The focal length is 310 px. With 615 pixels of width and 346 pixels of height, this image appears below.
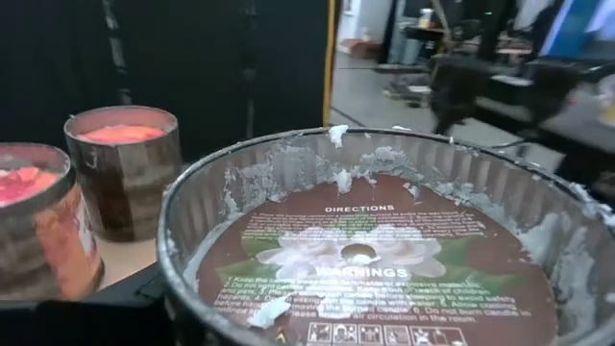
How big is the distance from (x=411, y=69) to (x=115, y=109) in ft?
16.451

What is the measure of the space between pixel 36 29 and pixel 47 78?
0.737 feet

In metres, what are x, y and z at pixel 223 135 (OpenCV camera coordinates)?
(-0.631, -0.292, 2.270)

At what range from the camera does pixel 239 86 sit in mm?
2155

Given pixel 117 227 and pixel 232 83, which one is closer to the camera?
pixel 117 227

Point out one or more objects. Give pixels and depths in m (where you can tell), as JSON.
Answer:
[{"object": "glass candle jar", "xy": [356, 251]}, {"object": "held jar", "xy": [122, 164], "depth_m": 0.220}]

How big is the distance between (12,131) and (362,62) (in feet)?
16.714

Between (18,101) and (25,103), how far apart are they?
0.081ft

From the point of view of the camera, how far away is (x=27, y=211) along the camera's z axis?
0.154 metres

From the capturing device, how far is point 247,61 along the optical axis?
209.7cm

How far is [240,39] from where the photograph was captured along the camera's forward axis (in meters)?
2.000

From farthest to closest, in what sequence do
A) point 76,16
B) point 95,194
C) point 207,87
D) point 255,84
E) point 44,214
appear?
point 255,84 → point 207,87 → point 76,16 → point 95,194 → point 44,214

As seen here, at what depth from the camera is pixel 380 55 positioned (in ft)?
17.358

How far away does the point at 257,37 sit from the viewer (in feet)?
6.745

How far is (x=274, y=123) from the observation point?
8.175 ft

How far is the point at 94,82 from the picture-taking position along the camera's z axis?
1.658 meters

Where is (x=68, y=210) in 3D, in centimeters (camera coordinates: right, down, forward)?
(-13.6, 2.0, 17.4)
